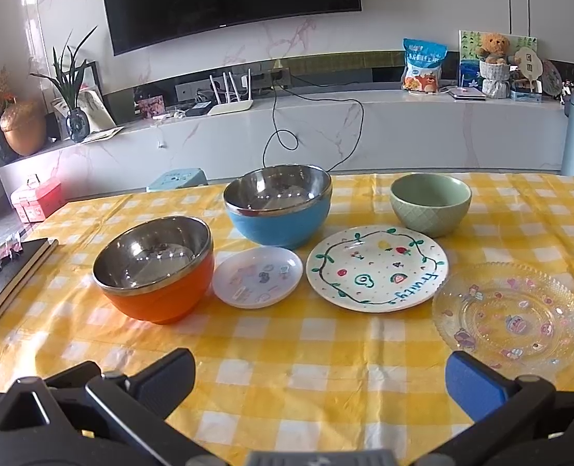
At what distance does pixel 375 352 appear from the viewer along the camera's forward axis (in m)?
0.302

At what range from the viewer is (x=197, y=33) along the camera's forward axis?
1640mm

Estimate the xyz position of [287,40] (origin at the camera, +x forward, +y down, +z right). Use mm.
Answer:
(1611, -873, -13)

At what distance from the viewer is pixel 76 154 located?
1.796 metres

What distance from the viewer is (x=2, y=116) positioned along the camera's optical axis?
175.8 centimetres

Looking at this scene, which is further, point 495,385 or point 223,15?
point 223,15

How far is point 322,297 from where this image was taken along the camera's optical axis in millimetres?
373

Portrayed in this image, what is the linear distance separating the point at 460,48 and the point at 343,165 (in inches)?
30.13

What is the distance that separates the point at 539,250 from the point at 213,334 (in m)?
0.364

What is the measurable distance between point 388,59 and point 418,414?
65.74 inches

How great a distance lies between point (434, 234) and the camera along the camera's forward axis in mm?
415

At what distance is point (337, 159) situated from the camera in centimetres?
159.9

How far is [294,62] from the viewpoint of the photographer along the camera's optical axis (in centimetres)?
167.2

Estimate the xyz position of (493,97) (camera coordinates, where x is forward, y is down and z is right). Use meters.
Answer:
(1.415, -0.591, 0.857)

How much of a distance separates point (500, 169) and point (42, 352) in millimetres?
1678

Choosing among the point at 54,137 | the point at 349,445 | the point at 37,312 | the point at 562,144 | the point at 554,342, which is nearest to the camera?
the point at 349,445

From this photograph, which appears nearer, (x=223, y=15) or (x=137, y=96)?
(x=223, y=15)

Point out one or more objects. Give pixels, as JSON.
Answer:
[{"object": "orange bowl", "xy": [154, 272]}, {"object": "glass plate", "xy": [509, 315]}]
